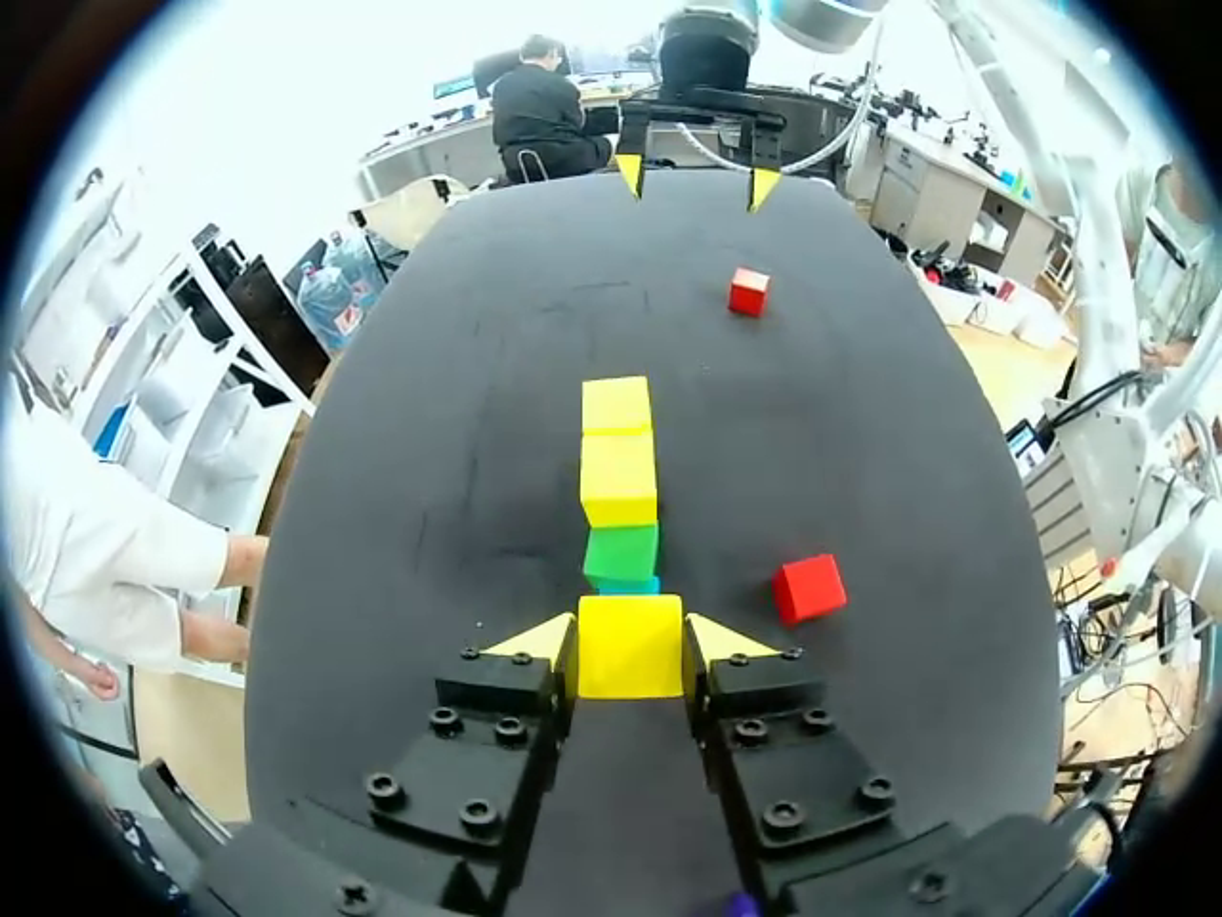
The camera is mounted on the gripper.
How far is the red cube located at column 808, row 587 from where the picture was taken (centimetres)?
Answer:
about 18.9 centimetres
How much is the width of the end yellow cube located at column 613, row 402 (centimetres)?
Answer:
about 2.9 centimetres
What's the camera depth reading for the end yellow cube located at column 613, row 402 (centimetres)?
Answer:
about 18.1 centimetres
